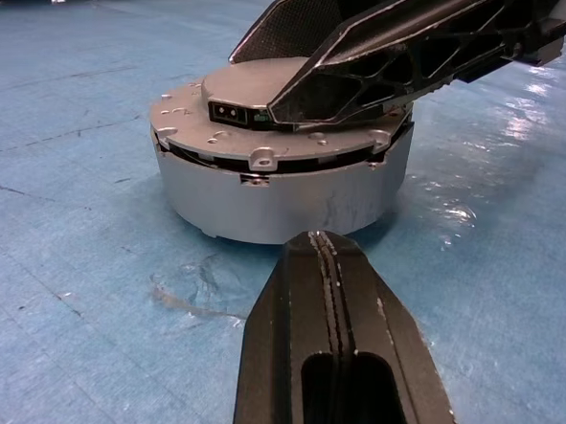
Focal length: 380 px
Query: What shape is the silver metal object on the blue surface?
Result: Round, like a short cylinder
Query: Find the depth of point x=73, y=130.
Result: 19.6 cm, roughly.
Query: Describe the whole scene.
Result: A dark, pointed gripper reaches in from the bottom of the view toward a round silver metal part on a worn, shiny blue surface. Another dark, angular pair of jaws comes in from the upper right and rests on or around the top of the part. The blue surface is marked with scratches and scuffs, and light reflects off it on the right.
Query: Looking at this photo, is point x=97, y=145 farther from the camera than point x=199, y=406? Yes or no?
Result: yes
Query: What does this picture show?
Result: A round silver metal device sits on a scuffed blue surface, with a dark gripper in front of it and another pair of dark gripper-like jaws over its top.
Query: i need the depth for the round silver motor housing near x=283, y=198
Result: 10.9 cm, roughly.
